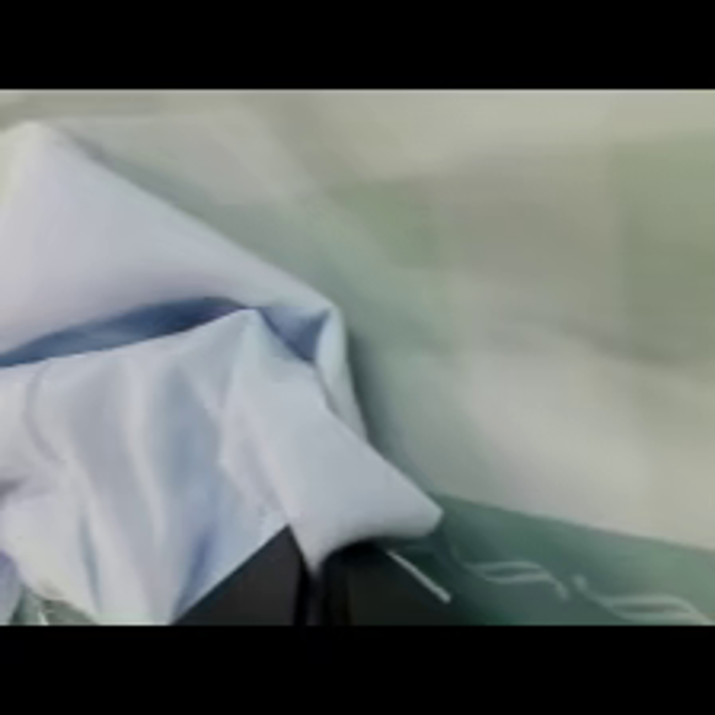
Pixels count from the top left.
### closer to camera: pixel (x=209, y=113) or pixel (x=588, y=240)?
pixel (x=588, y=240)

### please estimate depth for pixel (x=505, y=295)
approx. 15.8 centimetres

### Along the viewing direction, how far away is pixel (x=167, y=161)?
approx. 21.0 centimetres

### Is pixel (x=678, y=438) out past 7 centimetres from the camera?
yep

